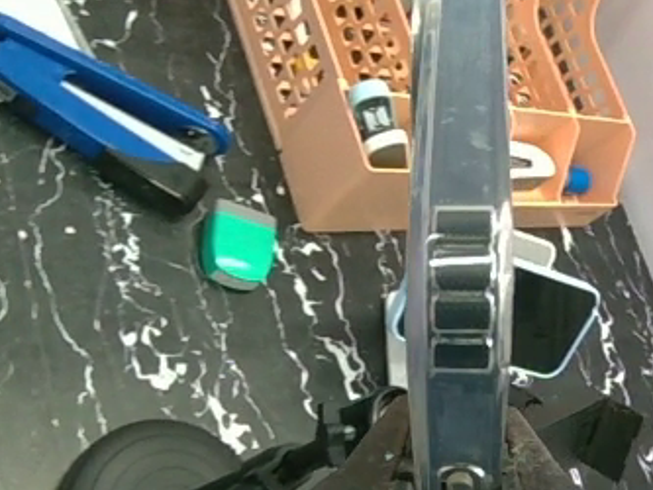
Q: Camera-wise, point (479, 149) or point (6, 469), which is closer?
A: point (479, 149)
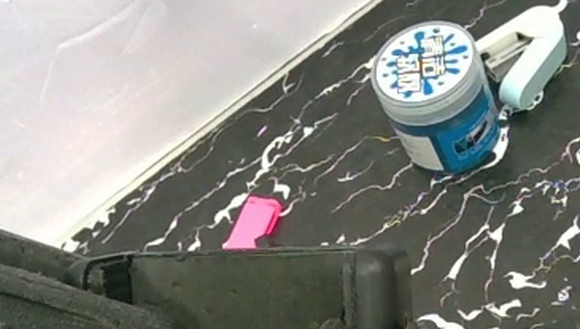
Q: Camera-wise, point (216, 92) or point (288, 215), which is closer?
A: point (288, 215)
